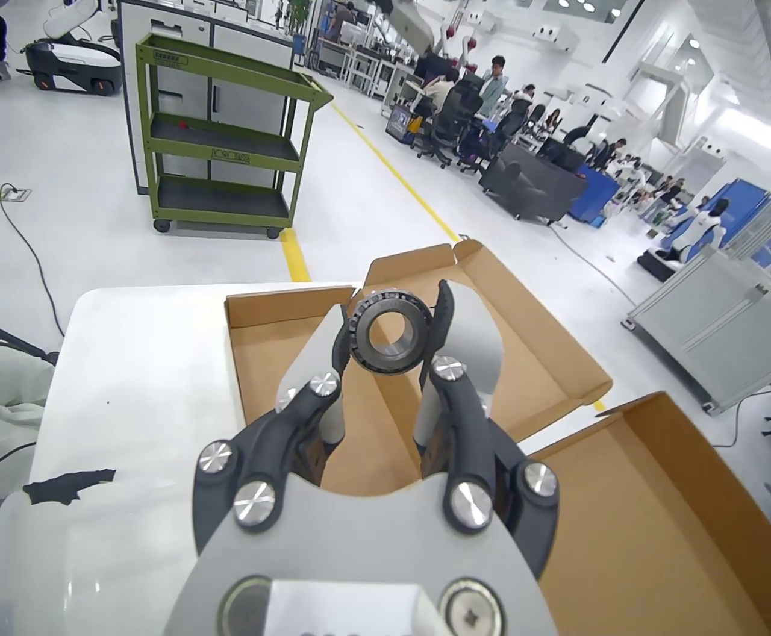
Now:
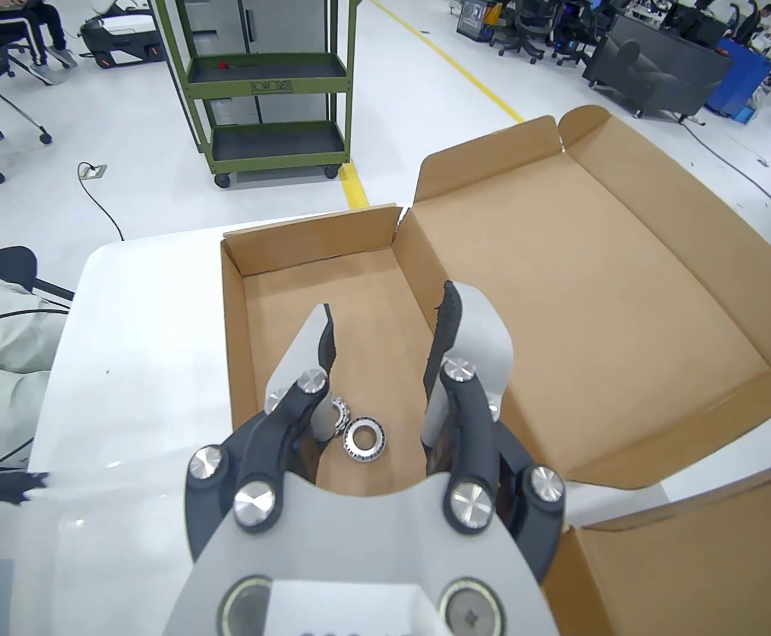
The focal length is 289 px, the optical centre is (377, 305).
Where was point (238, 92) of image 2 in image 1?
[198, 154]
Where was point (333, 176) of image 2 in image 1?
[275, 237]
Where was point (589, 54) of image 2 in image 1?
[484, 167]
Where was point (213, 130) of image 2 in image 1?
[159, 178]
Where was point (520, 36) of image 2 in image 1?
[434, 145]
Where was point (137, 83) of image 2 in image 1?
[76, 112]
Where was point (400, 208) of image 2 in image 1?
[354, 288]
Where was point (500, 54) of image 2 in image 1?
[418, 156]
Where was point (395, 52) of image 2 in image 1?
[335, 138]
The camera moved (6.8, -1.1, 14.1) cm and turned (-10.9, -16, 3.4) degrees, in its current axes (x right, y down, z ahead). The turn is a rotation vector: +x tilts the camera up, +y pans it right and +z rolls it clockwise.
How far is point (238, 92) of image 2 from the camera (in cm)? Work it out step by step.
Match in image 1: (198, 154)
Lens distortion: too large to triangulate
Estimated depth: about 104.7 cm
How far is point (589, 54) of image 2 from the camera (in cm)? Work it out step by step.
Match in image 1: (484, 167)
Lens distortion: too large to triangulate
Estimated depth: about 258.8 cm
